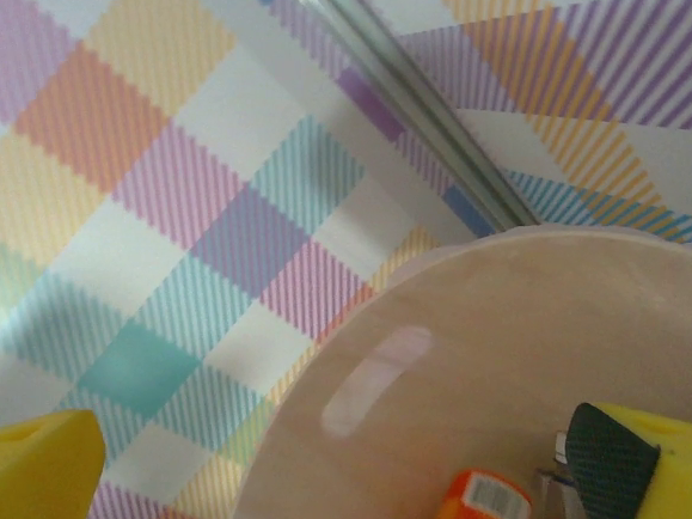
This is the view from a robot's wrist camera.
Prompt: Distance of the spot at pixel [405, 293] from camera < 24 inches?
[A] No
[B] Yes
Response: B

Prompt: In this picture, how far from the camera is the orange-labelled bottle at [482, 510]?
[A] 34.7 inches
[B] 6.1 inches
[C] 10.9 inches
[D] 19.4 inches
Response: C

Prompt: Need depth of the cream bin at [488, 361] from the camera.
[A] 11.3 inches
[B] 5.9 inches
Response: A

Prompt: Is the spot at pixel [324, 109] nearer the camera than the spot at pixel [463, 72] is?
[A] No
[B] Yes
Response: A

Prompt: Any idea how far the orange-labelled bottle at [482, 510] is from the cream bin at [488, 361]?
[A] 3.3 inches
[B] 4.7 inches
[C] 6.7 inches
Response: A

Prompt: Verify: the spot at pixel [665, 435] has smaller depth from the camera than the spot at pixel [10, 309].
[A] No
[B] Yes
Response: B

